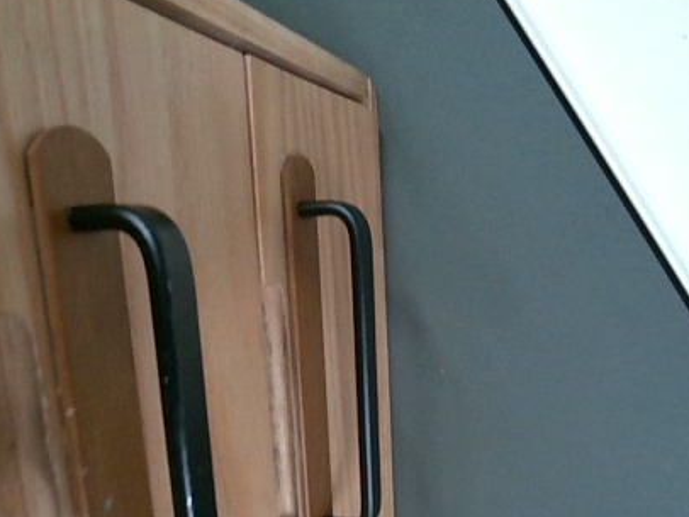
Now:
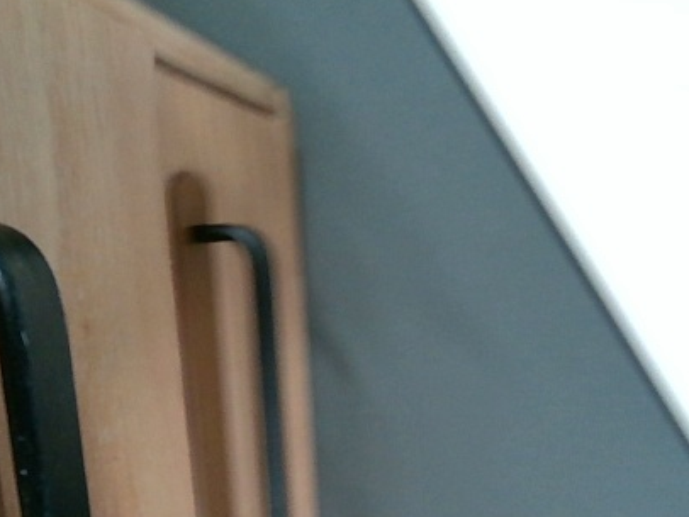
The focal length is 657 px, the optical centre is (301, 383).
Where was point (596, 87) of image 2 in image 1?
[636, 71]
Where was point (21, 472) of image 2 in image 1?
[164, 379]
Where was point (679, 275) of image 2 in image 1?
out of view
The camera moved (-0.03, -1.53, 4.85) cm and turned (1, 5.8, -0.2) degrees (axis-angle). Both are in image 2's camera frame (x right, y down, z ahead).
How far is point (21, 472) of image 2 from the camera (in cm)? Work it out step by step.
Same point in image 1: (164, 379)
Lens distortion: small
Corrected for the turn = (164, 379) rotated by (-1, -5.8, 0.2) degrees = (93, 390)
Parallax in y = 390 - 472 = -82 px
Pixels from centre = 390 - 383 = 7 px
Depth = (focal length · move down - pixels from centre · move ahead) / parallax = (657 · (-1.53) - 7 · 4.85) / (-82) = (-1005.21 - 33.95) / (-82) = -1039.16 / (-82) = 12.7 cm
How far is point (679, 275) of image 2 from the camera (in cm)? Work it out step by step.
Same point in image 1: out of view, so can't triangulate
Depth by eye ≈ 32.1 cm
